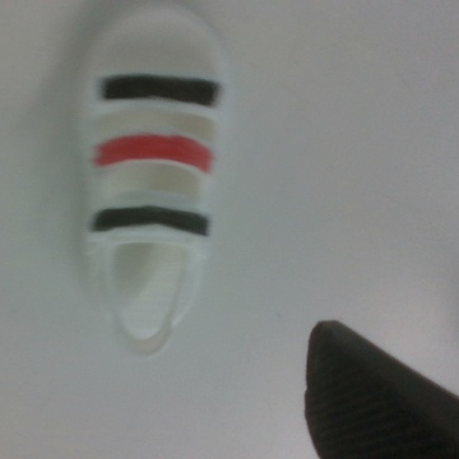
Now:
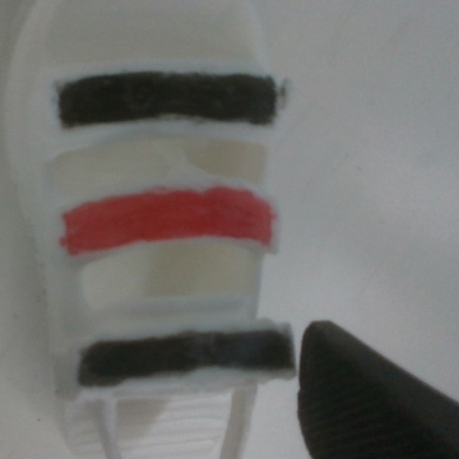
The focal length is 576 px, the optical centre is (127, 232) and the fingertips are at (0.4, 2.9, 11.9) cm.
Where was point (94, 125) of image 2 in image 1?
[118, 100]
